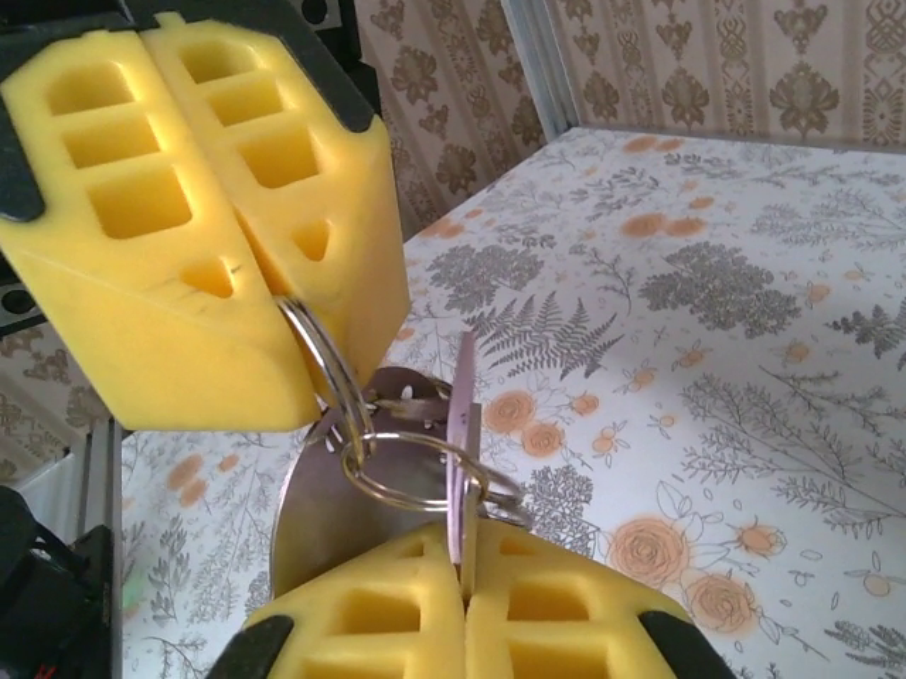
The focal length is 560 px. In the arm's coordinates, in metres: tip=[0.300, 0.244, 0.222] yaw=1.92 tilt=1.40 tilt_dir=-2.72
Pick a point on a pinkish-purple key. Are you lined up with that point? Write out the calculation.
Pinkish-purple key: pixel (463, 418)
Spot straight below the gripper: (464, 549)
Gap right in the picture ≈ 0.009 m
Gap up in the picture ≈ 0.010 m
Picture right, in the arm's axes = (cos(yaw), sin(yaw)) = (cos(1.92), sin(1.92)) = (-0.342, 0.940)
Picture up, in the arm's axes = (-sin(yaw), cos(yaw)) = (-0.940, -0.342)
Move = gap right × picture right + gap up × picture up = 0.009 × (-0.342, 0.940) + 0.010 × (-0.940, -0.342) = (-0.012, 0.005) m
Goal = tip + move = (0.300, 0.244) + (-0.012, 0.005) = (0.288, 0.249) m
Length of the move = √((-0.012)² + 0.005²) = 0.013 m
Lined up (within 0.02 m)? 0.013 < 0.02, so yes
